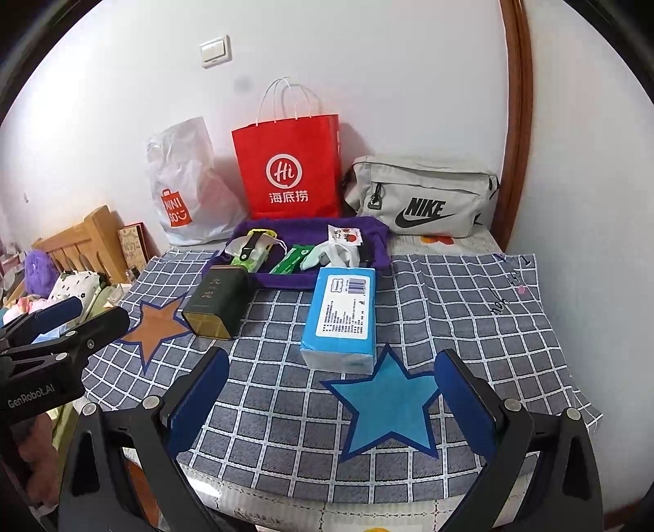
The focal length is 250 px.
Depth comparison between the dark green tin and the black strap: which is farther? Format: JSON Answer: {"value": "black strap"}
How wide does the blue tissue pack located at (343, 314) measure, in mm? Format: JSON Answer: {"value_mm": 90}
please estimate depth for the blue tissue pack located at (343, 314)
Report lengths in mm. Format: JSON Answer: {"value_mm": 327}
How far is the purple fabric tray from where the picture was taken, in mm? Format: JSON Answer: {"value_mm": 435}
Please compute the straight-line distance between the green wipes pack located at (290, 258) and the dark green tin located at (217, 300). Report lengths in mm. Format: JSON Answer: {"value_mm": 196}
